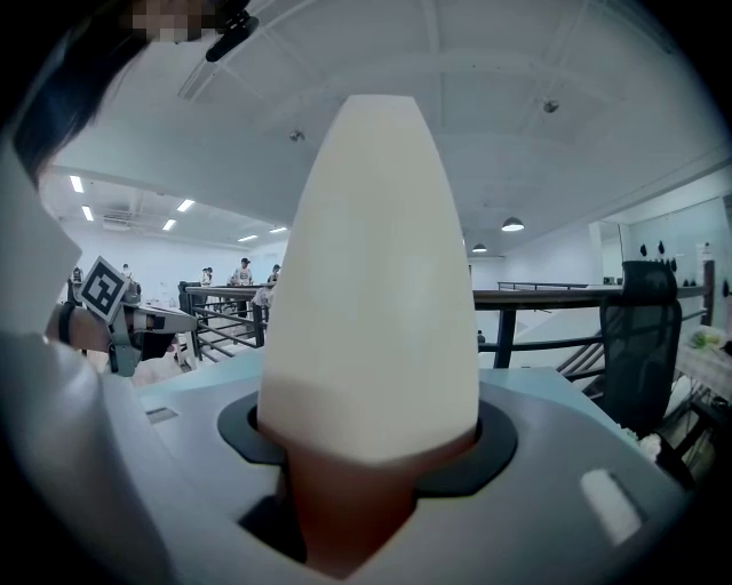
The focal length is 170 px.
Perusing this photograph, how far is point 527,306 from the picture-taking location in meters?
0.51

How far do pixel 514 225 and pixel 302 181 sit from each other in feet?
15.04

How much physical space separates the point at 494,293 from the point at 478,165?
356.5cm

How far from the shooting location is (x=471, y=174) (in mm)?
2896

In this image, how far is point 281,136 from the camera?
210.7 cm

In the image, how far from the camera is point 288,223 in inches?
121.55

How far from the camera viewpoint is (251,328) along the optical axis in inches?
104.84

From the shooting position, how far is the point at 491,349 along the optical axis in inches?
23.32

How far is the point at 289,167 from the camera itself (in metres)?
2.55

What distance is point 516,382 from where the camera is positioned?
37.9 cm

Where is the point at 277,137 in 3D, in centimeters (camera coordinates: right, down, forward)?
(-143.9, -240.3, 207.6)

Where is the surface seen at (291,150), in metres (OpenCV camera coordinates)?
(-1.310, -2.368, 2.391)

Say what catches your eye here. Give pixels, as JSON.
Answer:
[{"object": "dark chair", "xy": [641, 331]}, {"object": "folder", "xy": [372, 263]}]
